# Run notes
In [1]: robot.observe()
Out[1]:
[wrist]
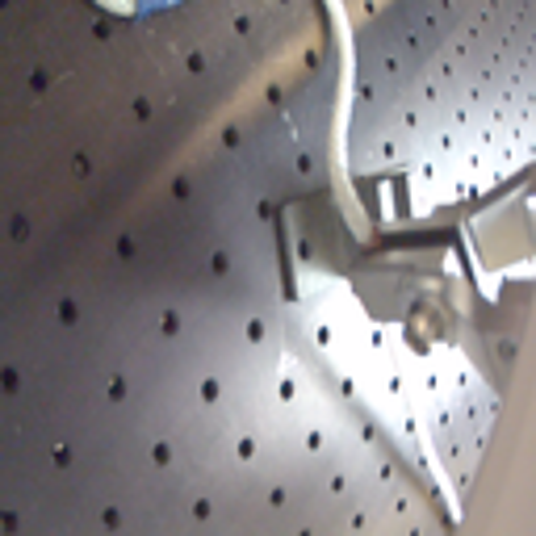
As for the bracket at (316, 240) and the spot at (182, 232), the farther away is the bracket at (316, 240).
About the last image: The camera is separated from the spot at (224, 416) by 15.8 centimetres.
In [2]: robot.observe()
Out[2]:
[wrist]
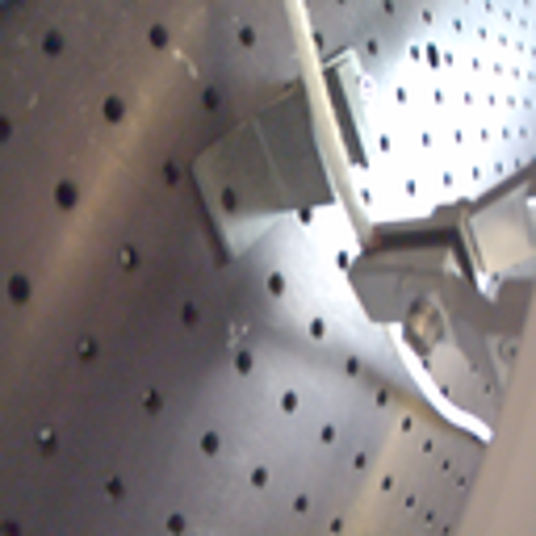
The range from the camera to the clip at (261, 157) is 15.2 centimetres.
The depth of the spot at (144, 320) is 13.2 centimetres.
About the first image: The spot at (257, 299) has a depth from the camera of 16.5 centimetres.
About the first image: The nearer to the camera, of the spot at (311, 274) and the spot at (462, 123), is the spot at (311, 274).
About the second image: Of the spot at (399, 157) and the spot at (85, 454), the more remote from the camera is the spot at (399, 157).
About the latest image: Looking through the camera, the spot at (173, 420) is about 13.8 centimetres away.
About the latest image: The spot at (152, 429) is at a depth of 13.4 centimetres.
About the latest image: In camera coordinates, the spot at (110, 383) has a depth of 12.6 centimetres.
